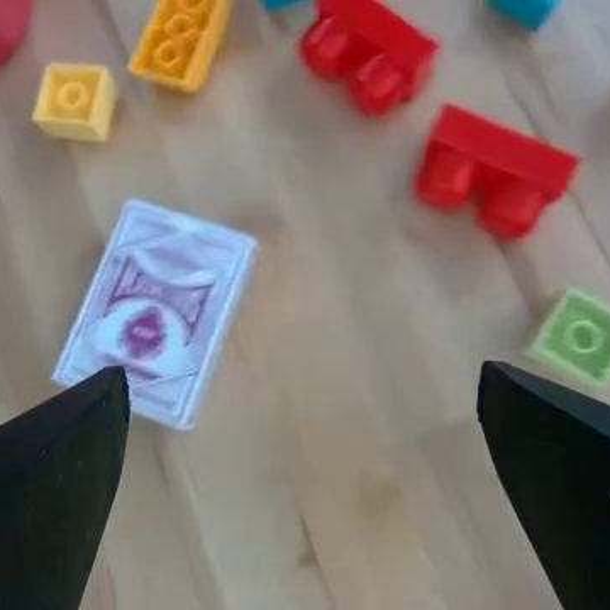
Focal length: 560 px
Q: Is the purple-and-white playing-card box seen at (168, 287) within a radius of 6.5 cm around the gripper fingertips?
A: no
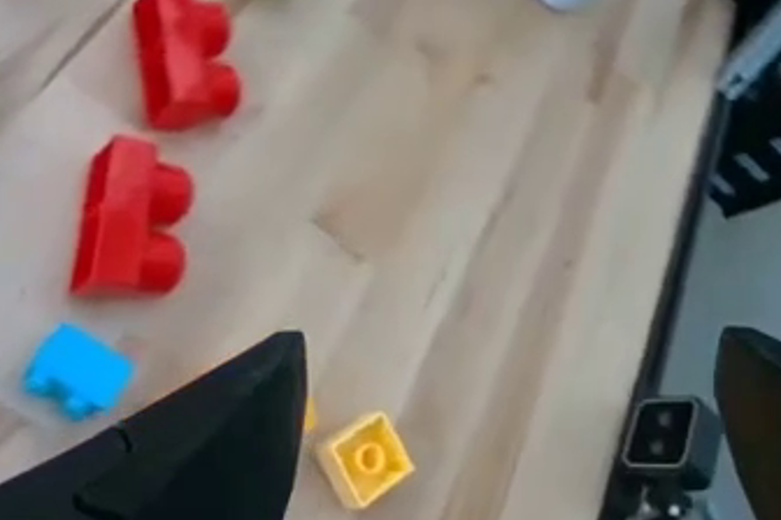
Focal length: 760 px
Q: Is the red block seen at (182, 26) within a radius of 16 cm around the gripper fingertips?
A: no
